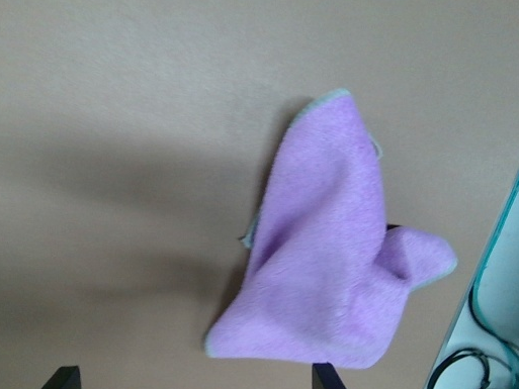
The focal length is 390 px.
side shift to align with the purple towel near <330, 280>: right: 8 cm
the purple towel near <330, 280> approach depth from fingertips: 8 cm
